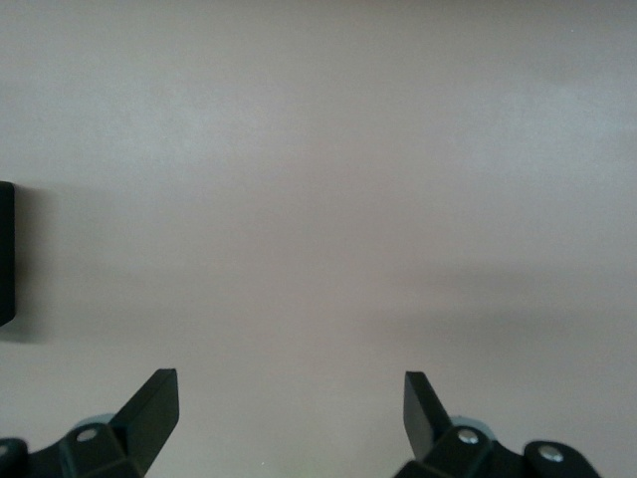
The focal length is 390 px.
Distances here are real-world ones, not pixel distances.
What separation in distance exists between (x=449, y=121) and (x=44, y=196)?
0.62 metres

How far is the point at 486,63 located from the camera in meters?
0.54

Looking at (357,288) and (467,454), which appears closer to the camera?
(467,454)

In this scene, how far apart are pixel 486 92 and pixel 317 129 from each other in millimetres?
248

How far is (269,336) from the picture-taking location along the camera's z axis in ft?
2.00

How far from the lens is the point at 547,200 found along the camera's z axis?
569mm

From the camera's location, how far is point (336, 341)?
23.92 inches

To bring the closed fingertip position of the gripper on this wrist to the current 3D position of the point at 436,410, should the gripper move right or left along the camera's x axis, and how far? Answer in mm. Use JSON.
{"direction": "right", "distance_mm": 46}

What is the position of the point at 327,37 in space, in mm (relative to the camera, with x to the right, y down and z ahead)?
(10, -286, 540)

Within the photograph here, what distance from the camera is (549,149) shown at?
0.56 m

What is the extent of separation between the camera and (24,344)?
2.030 feet

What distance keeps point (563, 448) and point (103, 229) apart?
635mm

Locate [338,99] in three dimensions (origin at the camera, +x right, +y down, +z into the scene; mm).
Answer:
(26, -203, 552)

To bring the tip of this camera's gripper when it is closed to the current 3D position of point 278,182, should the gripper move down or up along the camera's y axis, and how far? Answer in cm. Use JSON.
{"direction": "up", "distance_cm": 14.5}

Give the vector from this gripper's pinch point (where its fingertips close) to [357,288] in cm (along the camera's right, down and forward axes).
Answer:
(6.7, 1.4, 43.0)

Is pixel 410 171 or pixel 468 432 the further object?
pixel 410 171

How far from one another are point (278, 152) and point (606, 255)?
1.703 feet

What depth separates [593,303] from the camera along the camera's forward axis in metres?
0.59

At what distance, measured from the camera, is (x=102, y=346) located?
61.7cm

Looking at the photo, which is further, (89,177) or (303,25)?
(89,177)

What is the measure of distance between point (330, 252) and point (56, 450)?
492 mm

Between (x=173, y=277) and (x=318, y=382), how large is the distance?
11.15 inches

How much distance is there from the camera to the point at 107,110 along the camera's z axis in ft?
1.84

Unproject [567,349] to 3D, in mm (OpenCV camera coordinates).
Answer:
(390, 171, 602)

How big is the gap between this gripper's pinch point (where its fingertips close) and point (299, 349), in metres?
0.46
